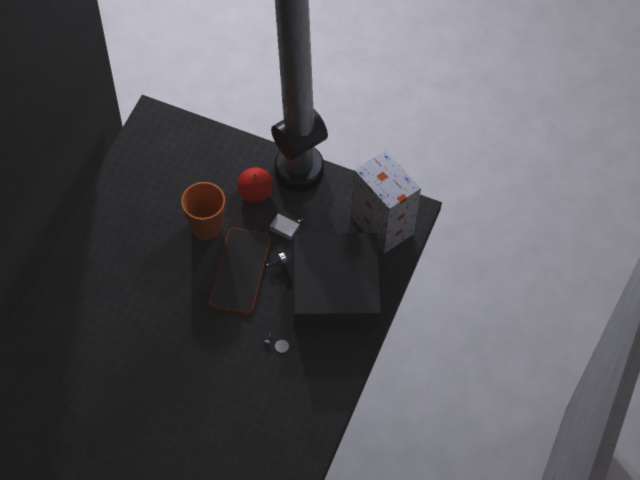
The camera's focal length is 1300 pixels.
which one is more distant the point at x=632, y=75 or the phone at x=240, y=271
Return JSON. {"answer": "point at x=632, y=75"}
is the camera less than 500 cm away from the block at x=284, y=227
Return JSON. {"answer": true}
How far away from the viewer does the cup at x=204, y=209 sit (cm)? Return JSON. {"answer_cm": 230}
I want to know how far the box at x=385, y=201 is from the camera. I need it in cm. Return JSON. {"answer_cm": 216}
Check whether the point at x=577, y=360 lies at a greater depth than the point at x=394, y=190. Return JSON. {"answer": true}
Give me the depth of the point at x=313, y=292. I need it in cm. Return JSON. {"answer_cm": 218}
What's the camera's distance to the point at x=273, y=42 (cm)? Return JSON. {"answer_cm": 334}
